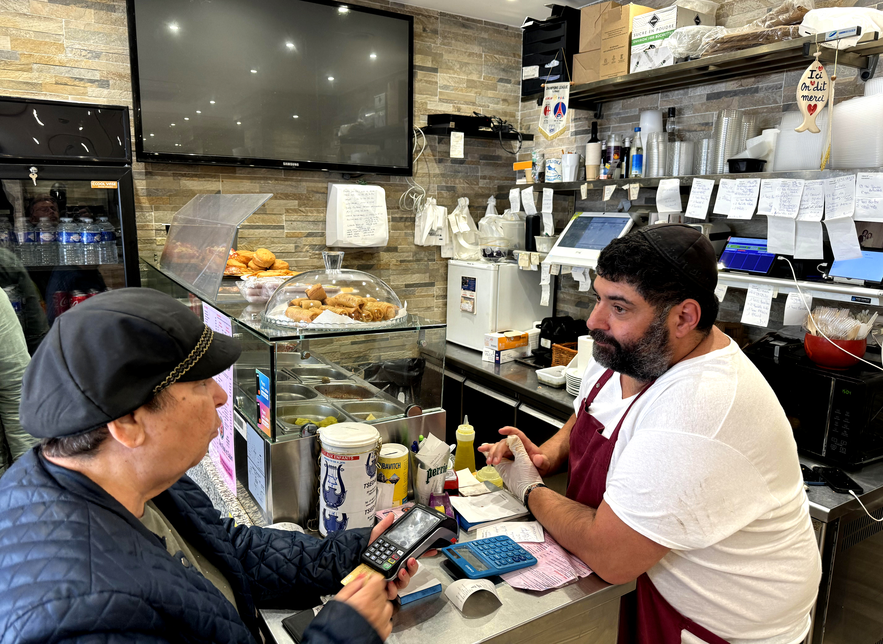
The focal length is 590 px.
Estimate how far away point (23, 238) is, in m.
2.97
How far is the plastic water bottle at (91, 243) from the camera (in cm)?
309.2
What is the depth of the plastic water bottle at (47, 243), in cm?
301.0
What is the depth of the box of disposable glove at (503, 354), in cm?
392.4
